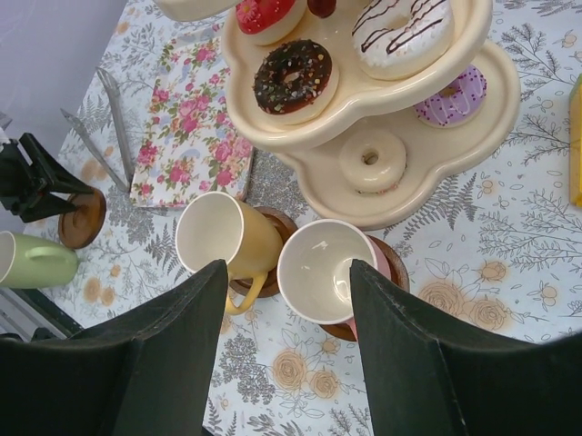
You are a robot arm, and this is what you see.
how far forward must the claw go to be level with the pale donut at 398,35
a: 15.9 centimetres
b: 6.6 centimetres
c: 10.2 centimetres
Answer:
a
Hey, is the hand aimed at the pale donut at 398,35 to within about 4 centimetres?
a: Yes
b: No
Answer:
b
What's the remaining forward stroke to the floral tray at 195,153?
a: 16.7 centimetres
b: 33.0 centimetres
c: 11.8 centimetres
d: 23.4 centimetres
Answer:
b
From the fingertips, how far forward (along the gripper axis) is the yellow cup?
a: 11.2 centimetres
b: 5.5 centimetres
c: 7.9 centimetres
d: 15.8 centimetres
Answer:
d
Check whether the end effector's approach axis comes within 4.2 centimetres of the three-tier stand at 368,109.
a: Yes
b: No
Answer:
b
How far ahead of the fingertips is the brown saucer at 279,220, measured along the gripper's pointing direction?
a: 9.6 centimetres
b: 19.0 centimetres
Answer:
b
